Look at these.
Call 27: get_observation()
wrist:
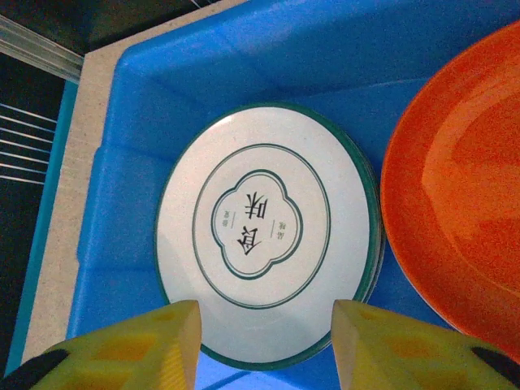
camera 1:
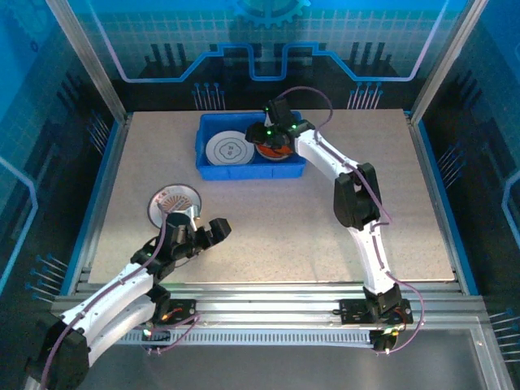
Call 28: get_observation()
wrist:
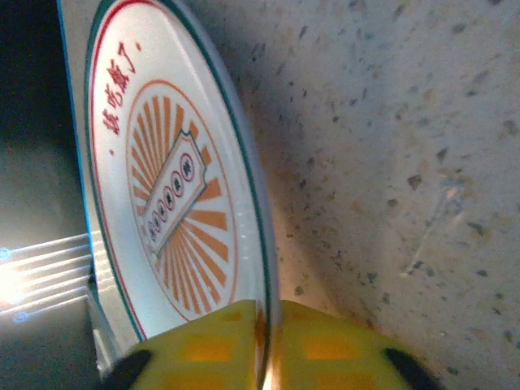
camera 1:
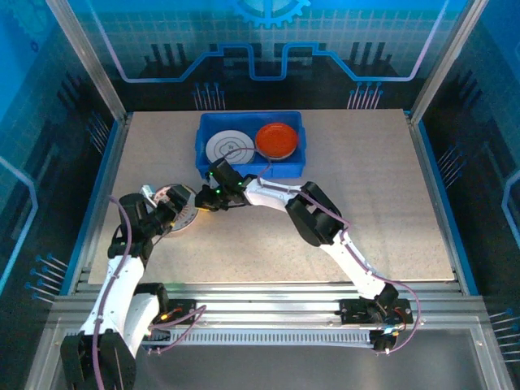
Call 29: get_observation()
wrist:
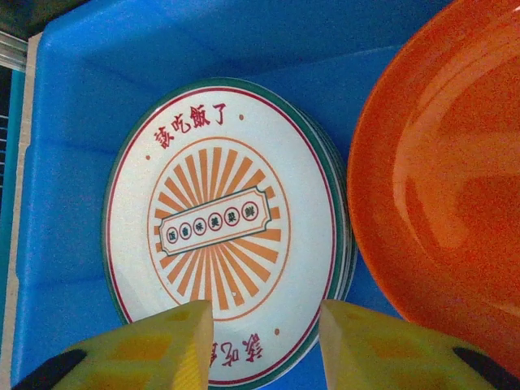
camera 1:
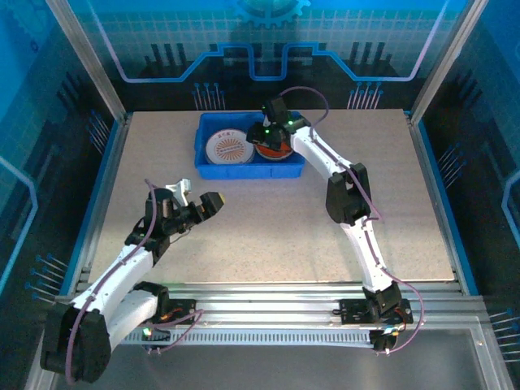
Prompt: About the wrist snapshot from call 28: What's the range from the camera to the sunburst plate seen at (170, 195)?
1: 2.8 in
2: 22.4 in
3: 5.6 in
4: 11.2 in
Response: 3

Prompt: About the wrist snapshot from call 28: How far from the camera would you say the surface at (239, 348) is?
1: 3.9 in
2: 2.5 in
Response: 2

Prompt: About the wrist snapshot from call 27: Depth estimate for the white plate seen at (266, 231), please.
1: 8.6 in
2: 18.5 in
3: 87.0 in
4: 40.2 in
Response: 1

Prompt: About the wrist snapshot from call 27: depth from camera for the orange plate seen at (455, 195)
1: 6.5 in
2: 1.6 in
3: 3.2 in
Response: 1

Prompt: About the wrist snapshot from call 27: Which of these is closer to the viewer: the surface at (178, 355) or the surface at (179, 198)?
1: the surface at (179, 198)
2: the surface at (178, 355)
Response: 2

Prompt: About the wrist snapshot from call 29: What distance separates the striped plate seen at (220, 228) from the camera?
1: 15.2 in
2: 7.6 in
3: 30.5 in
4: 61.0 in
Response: 2

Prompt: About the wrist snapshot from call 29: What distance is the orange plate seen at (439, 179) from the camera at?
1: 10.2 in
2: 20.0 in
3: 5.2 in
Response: 3

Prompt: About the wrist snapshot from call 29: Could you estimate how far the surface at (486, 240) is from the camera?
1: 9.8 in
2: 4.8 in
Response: 2

